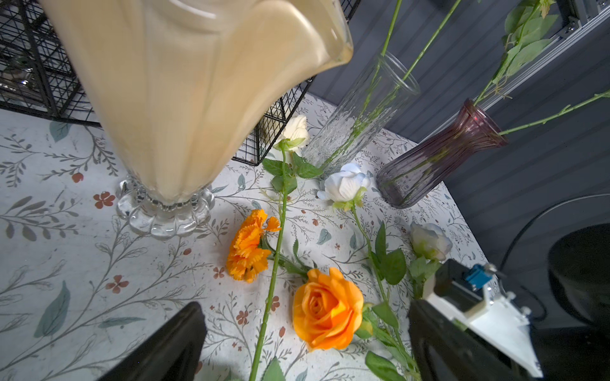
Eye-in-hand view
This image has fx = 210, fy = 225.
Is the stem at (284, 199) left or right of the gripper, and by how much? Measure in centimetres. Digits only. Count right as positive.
-2.7
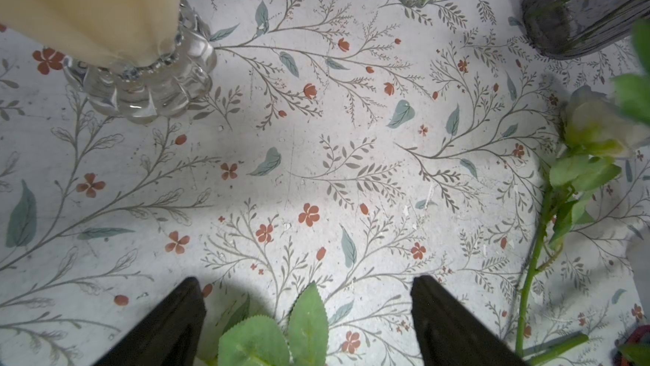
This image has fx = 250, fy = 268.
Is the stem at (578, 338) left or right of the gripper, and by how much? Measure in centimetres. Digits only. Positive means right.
27.5
